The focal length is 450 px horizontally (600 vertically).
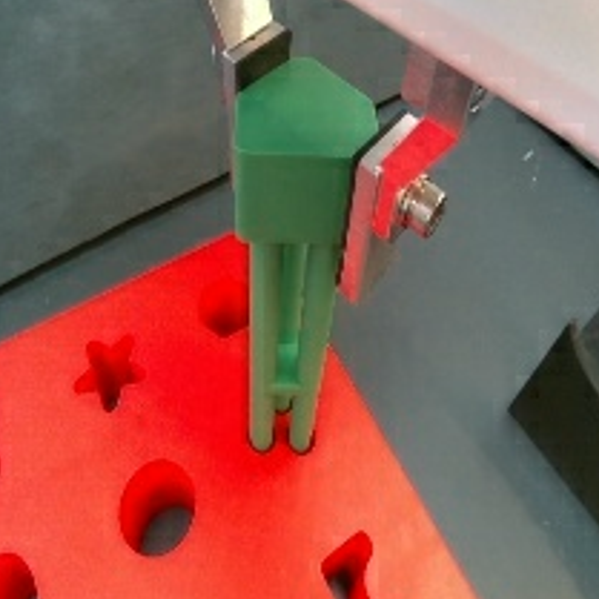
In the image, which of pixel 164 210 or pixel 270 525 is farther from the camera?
pixel 164 210

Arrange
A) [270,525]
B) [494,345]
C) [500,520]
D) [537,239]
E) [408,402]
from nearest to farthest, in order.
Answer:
[270,525], [500,520], [408,402], [494,345], [537,239]

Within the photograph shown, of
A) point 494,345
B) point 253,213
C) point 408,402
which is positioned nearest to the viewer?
point 253,213

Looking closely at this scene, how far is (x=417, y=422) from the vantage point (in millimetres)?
297

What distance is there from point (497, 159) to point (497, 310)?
0.148 m

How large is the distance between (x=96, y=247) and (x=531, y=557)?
1.100 feet

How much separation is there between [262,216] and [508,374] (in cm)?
25.5

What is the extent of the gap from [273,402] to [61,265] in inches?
8.65

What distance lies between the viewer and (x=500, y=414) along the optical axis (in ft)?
1.004

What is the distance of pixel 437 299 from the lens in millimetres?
350

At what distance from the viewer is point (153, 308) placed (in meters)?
0.260

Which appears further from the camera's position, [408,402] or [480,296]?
[480,296]

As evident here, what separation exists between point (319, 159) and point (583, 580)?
25.5cm

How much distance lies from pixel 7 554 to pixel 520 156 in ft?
1.547

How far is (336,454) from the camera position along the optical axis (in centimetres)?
22.8

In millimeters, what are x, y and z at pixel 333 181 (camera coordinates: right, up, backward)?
(9, 24, -124)

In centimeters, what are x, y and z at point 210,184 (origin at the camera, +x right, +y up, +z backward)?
(-7.7, 7.5, -38.8)

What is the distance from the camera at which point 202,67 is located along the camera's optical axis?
0.369 metres

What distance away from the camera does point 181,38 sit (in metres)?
0.359

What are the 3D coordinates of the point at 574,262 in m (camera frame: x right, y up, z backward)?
(0.229, 0.023, -0.383)

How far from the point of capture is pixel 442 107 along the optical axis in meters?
0.104

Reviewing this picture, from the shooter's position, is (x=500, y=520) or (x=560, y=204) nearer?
(x=500, y=520)

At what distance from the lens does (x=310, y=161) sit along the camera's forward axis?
0.121 meters
